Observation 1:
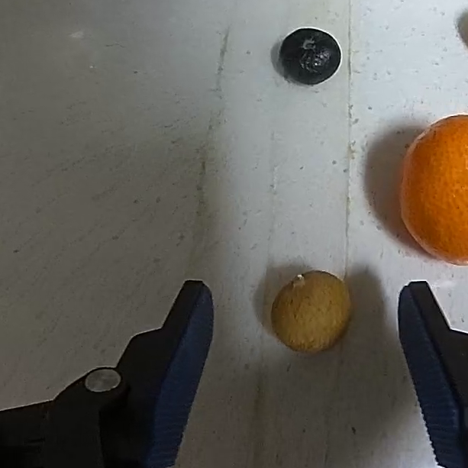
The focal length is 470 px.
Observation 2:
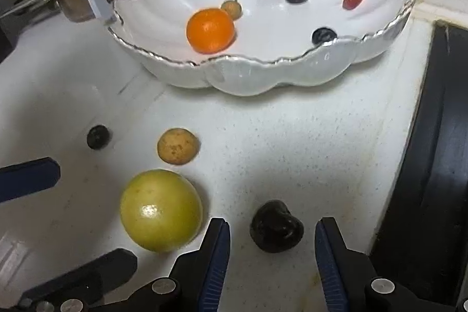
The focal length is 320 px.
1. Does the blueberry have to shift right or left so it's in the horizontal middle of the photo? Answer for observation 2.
Right
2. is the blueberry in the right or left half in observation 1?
Right
